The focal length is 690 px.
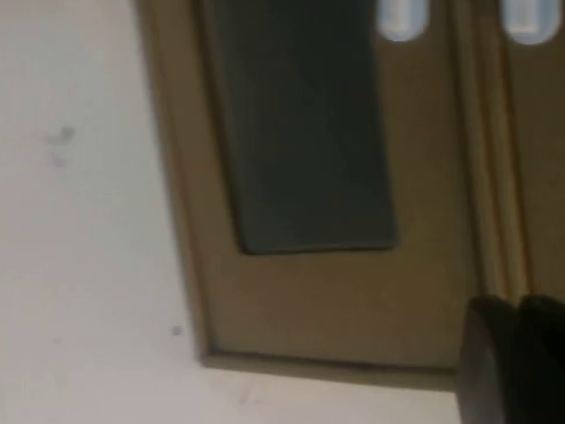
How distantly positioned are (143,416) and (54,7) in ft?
0.575

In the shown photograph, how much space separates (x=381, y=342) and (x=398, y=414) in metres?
0.258

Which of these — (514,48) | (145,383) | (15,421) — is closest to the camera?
(514,48)

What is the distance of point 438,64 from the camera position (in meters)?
0.218

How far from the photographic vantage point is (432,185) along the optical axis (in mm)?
227

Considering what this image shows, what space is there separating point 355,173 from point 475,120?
4.9 centimetres

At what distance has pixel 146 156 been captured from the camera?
1.013ft

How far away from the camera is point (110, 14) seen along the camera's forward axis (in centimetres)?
29.8

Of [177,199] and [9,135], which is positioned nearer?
[9,135]

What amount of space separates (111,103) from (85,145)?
0.025 m

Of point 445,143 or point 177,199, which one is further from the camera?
point 177,199

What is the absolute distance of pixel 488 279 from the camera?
219mm

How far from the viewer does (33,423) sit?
25.3cm

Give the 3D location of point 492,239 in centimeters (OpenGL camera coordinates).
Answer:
(6.4, -0.8, -21.6)

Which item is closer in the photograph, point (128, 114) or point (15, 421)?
point (15, 421)

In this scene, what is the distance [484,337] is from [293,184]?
0.166 metres

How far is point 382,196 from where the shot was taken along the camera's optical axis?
0.789 ft

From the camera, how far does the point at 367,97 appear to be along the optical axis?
23.7 cm

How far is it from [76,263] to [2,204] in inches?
1.53

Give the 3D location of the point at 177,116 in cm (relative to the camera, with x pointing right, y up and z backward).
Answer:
(-4.6, 4.2, -30.2)

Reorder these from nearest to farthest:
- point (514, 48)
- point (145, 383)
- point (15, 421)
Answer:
point (514, 48)
point (15, 421)
point (145, 383)

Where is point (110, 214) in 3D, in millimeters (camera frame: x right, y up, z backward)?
(-73, -1, -290)

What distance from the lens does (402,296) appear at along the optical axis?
0.244 m
